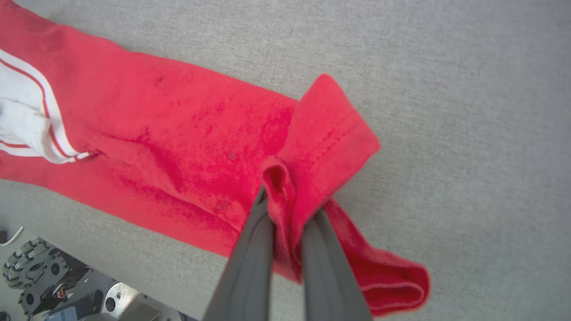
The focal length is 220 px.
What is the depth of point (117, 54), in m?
0.195
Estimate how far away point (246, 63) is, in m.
0.177
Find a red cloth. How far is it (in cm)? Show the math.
Position in the image: (191, 136)
Endpoints: (180, 240), (238, 80)
Size in pixels = sqrt((238 - 180)**2 + (240 - 80)**2) = 170 px
True size ~ 14.1 cm
Distance from the camera = focal length * true size / size in pixels = 220 * 14.1 / 170 = 18.2 cm
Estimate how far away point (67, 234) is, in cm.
21.5
